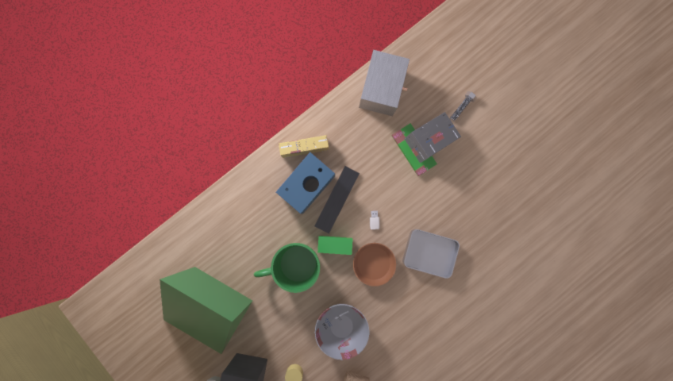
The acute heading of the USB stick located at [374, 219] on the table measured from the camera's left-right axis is 89 deg.
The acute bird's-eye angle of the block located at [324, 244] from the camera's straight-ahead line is 89 deg.
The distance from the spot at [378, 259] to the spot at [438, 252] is 11.4 cm.
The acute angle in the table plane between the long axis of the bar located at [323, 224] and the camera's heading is 22 deg.
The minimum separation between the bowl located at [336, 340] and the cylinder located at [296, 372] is 5.9 cm.
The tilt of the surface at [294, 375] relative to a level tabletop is 0 deg.
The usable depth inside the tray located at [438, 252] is 2.0 cm.
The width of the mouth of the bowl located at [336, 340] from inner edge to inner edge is 9.4 cm.
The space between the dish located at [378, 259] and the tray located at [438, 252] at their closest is 1.5 cm.
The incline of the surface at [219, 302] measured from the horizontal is 90 deg.
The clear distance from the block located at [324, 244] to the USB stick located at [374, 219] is 3.8 cm.
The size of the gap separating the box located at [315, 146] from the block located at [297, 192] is 0.7 cm.
